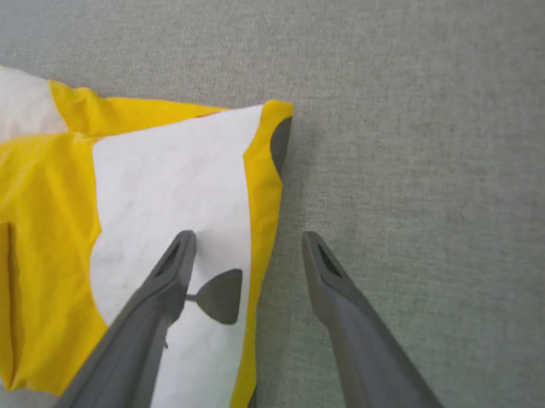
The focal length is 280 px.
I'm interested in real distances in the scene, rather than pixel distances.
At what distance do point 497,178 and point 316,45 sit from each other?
10.5 centimetres

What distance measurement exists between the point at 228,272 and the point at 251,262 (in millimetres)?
10

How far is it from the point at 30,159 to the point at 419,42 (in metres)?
0.20

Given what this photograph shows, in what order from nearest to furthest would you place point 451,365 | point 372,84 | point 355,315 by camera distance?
point 355,315
point 451,365
point 372,84

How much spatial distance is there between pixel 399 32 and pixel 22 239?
216 mm

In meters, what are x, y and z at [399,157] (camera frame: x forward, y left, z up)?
(0.128, -0.056, 0.021)

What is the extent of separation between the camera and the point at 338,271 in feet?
0.30

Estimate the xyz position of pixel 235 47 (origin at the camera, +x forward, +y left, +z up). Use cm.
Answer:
(16.0, 2.2, 9.1)

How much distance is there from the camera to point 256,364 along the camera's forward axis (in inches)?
4.94

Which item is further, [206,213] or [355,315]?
[206,213]

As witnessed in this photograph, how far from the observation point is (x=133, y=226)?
0.405ft

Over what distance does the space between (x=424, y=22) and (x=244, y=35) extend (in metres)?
0.09

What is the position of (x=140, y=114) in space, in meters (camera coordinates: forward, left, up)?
(0.149, 0.073, 0.050)

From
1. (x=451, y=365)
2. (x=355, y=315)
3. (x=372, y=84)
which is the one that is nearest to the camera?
(x=355, y=315)

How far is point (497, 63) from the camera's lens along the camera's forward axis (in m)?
0.13

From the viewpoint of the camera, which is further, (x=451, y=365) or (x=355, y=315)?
(x=451, y=365)

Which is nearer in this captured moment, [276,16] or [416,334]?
[416,334]

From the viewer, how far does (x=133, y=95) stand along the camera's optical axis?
16.7 centimetres

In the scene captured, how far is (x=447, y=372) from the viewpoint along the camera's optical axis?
0.11 m

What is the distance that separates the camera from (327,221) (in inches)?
5.04

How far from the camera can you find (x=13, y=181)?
0.431 ft

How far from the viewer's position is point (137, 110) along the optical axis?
5.92 inches
